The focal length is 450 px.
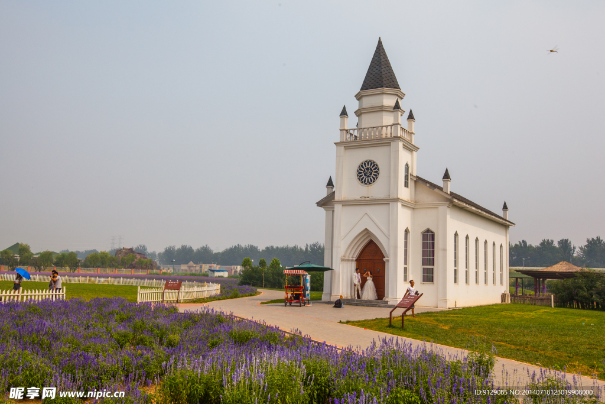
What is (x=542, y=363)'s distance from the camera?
1053 centimetres

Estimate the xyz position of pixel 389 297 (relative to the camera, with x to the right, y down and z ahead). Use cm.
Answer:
(472, 515, 2428)

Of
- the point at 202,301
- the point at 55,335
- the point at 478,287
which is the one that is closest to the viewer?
the point at 55,335

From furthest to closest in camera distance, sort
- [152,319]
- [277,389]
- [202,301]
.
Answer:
[202,301] → [152,319] → [277,389]

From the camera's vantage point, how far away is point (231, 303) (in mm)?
23391

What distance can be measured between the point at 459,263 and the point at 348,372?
22160mm

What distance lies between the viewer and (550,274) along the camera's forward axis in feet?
122

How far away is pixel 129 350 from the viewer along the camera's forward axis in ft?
30.5

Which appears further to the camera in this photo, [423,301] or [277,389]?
[423,301]

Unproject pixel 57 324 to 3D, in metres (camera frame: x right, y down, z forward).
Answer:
(-5.94, 2.97, 10.88)

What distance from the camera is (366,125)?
27.7 m

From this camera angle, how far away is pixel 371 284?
2542 centimetres

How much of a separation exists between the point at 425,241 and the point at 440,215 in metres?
1.75

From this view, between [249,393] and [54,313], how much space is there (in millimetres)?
9184

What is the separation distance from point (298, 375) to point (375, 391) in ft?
3.88

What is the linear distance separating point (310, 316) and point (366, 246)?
9461 millimetres

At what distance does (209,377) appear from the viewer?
6.77 meters

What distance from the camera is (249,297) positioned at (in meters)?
29.2

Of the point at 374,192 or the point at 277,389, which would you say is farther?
the point at 374,192

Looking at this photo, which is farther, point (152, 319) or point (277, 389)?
point (152, 319)

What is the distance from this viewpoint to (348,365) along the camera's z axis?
7.10 m

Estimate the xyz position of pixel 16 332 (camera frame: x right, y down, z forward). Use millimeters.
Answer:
(-6242, 2840, 9797)

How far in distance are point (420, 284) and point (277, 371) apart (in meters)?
20.6
